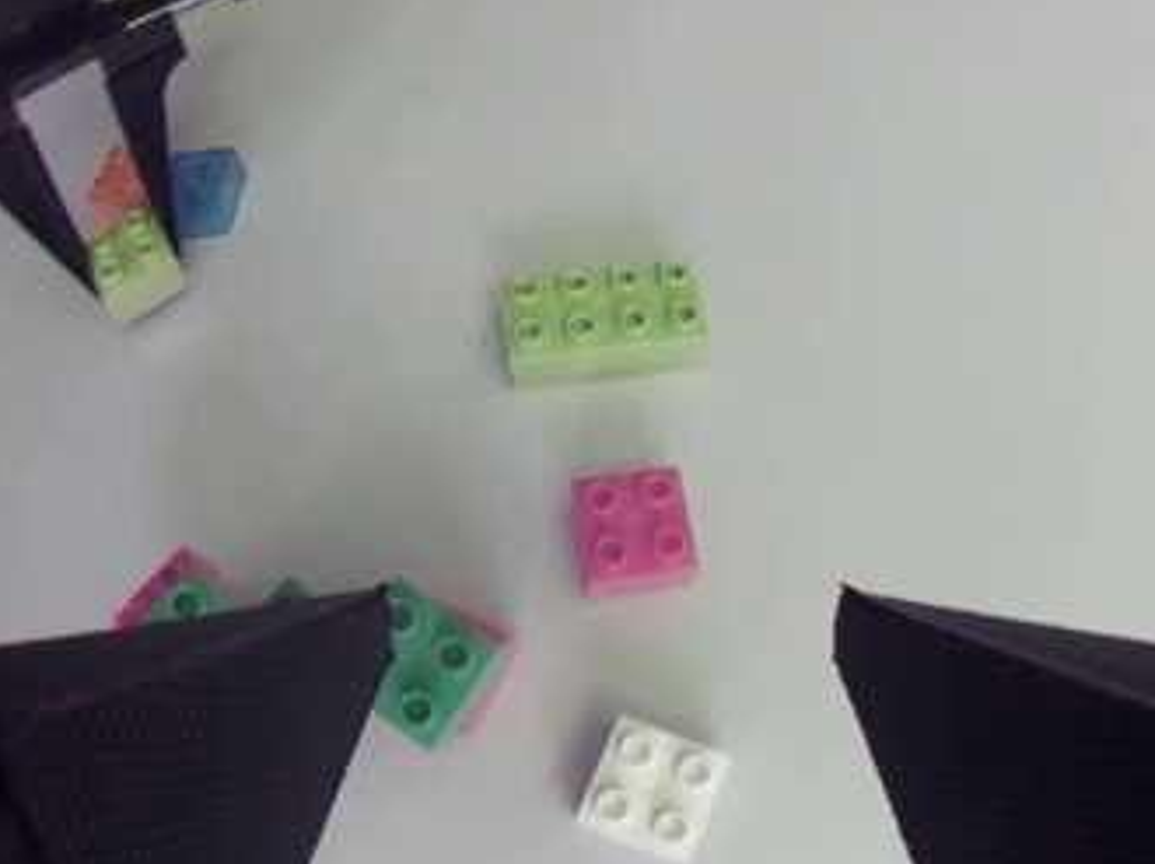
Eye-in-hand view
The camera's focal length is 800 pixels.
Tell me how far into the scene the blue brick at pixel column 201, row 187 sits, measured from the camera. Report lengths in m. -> 0.27 m.
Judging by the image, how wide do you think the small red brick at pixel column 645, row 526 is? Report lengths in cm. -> 3 cm.
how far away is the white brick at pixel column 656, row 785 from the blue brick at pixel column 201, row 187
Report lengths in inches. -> 10 in.
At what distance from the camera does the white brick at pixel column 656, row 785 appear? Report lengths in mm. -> 187 mm.
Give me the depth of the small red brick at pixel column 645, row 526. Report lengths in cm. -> 22 cm.
